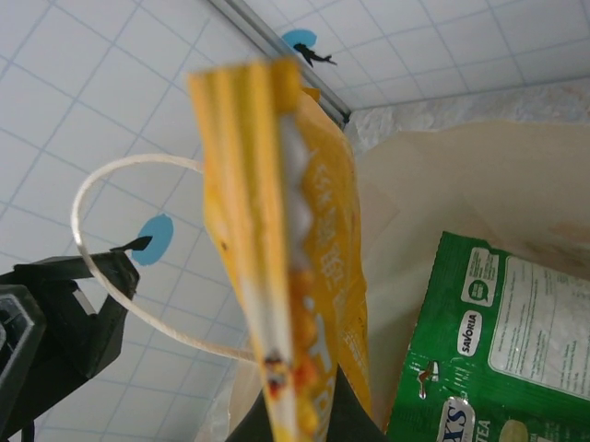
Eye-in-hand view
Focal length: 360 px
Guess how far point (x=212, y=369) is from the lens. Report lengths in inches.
25.8
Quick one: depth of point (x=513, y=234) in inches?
7.6
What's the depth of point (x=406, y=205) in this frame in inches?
8.2
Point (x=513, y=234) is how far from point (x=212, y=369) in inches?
23.5
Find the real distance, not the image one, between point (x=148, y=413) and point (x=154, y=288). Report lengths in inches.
8.5
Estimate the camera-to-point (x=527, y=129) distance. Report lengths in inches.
5.2
